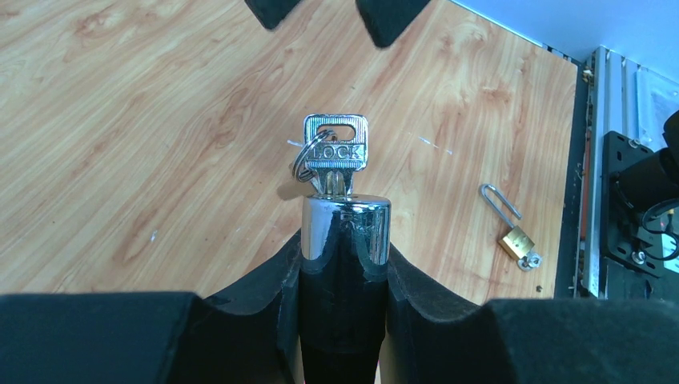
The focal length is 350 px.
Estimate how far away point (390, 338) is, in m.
0.082
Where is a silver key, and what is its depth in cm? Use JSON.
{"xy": [338, 156], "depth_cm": 9.9}
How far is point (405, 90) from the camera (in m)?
0.427
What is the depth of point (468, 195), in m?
0.373
